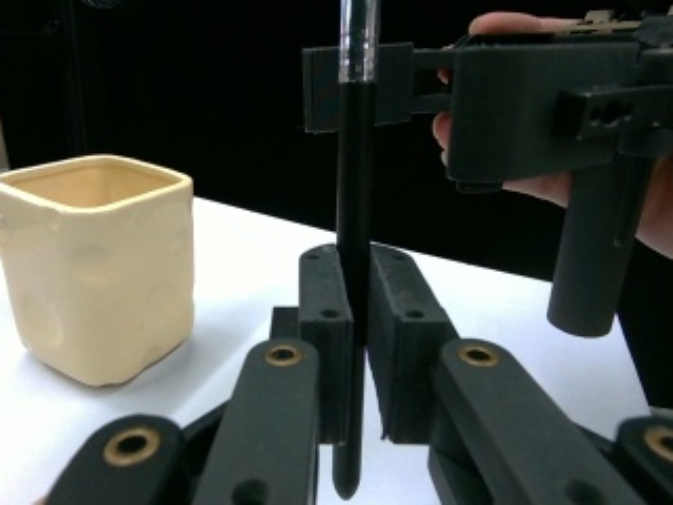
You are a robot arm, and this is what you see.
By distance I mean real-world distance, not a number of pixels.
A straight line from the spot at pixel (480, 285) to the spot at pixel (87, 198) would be 327 millimetres long.
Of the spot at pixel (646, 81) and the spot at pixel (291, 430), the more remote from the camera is the spot at pixel (646, 81).
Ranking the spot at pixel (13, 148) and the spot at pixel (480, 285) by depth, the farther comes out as the spot at pixel (13, 148).
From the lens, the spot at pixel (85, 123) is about 1172 millimetres away.
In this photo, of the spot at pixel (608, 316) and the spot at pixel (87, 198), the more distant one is the spot at pixel (87, 198).
